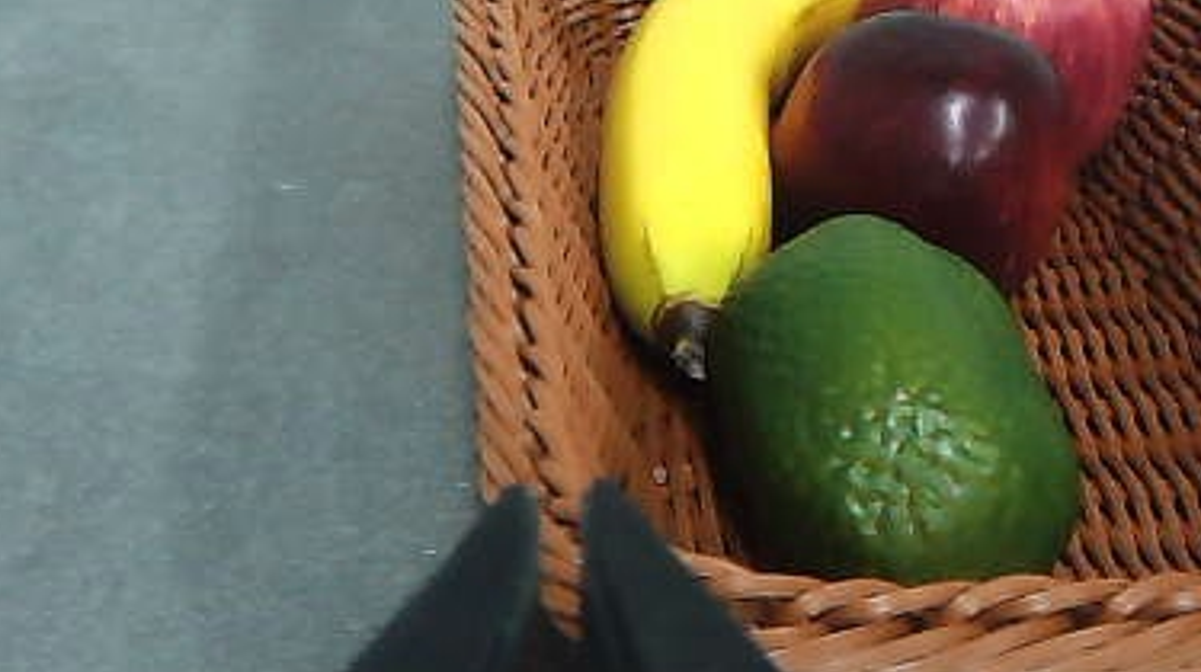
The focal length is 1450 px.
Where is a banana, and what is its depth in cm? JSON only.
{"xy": [683, 190], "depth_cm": 30.0}
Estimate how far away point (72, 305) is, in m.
0.328
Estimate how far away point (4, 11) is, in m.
0.444
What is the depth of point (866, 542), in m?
0.231
